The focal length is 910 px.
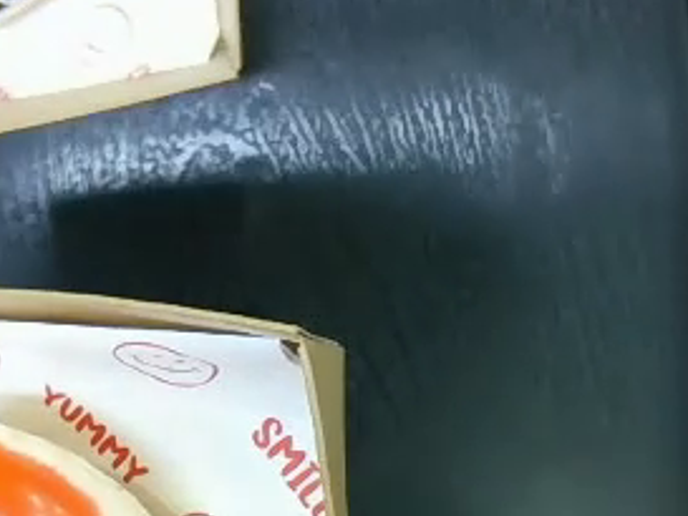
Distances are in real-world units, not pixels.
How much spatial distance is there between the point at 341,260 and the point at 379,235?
0.042 feet

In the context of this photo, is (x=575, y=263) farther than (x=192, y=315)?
Yes

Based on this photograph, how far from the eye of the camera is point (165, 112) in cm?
25.2

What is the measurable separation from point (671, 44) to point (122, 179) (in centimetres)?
16.0

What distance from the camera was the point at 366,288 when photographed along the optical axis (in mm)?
259

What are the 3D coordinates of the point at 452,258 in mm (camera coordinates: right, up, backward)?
(30, 0, -257)

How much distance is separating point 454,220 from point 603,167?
0.147ft

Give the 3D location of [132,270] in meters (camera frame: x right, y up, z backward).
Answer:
(-0.061, -0.003, -0.260)

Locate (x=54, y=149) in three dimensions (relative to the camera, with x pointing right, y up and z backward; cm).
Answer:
(-8.3, 3.3, -25.4)

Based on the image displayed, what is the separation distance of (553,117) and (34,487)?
171 mm

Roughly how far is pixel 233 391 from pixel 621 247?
150mm

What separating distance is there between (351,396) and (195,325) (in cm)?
12.6

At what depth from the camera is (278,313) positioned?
0.855 ft

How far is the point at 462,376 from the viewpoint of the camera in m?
0.262

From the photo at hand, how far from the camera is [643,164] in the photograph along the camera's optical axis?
9.86 inches

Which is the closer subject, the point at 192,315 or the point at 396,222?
the point at 192,315

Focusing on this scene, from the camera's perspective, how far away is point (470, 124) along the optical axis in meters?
0.250

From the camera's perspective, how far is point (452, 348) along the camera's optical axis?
261 millimetres

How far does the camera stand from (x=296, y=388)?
0.143 m

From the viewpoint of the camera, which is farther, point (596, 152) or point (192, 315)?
point (596, 152)

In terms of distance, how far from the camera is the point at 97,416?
0.484ft
